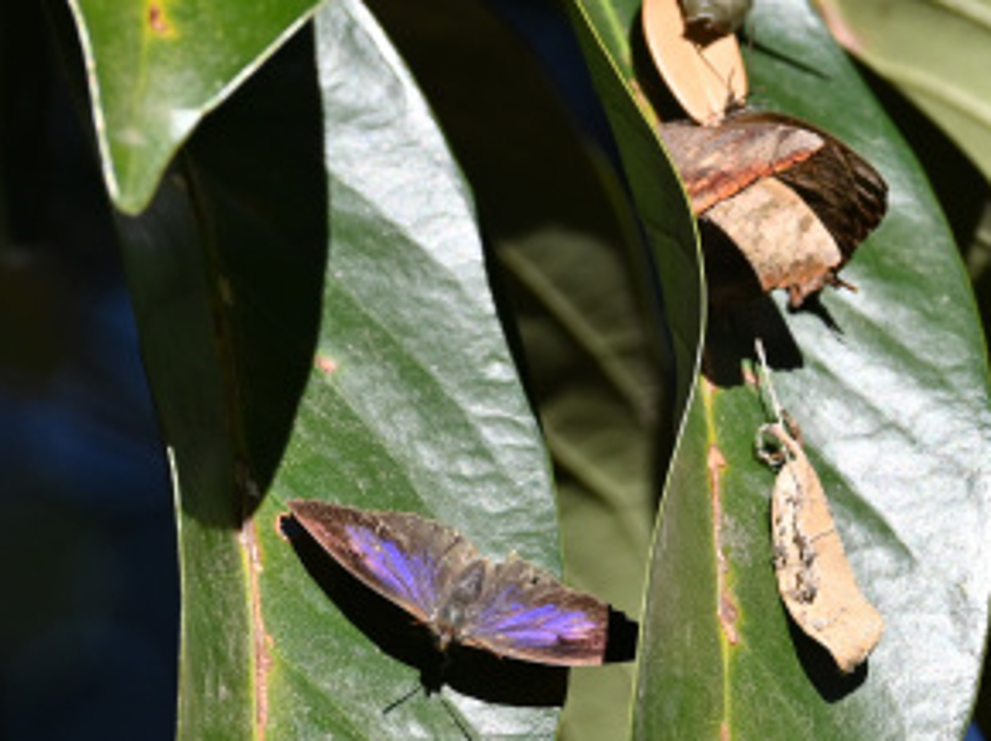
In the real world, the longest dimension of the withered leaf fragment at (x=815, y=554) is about 0.032 metres.
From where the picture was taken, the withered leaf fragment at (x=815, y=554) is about 0.395 metres away.
